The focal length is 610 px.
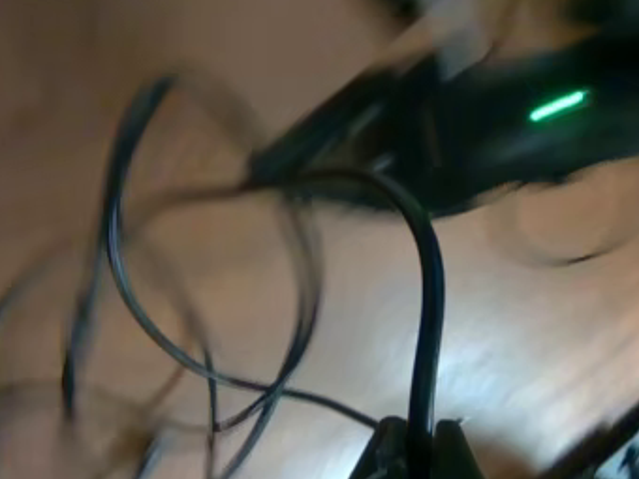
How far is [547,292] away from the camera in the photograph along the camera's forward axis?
0.511m

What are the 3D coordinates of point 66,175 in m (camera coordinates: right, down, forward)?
(-0.124, -0.032, 0.334)

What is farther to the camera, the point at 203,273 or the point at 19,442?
the point at 203,273

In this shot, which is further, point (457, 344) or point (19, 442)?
point (457, 344)

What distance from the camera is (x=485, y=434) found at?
1.531 ft

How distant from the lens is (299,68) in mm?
401

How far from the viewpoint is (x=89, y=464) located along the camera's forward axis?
333 mm

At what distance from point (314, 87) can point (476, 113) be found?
0.648 ft

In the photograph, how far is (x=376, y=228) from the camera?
42.5cm

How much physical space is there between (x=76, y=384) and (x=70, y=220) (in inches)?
3.23

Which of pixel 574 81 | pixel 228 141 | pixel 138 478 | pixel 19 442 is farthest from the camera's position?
pixel 228 141

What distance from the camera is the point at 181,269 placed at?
0.359 metres

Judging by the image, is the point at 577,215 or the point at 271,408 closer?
the point at 271,408

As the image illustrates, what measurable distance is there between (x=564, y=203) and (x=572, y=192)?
0.015 metres

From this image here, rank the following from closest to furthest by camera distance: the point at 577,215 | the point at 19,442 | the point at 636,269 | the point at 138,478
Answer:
the point at 19,442 → the point at 138,478 → the point at 577,215 → the point at 636,269

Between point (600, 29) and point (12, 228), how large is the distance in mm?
283

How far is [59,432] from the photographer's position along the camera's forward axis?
0.327 meters

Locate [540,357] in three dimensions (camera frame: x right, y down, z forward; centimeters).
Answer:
(19.0, 10.2, 50.2)

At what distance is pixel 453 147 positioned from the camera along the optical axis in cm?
22.9

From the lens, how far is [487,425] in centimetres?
46.8

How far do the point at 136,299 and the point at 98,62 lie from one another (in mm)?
126

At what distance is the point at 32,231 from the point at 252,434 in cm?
16.3

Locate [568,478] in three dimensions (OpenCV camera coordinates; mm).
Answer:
(222, 215, 515)
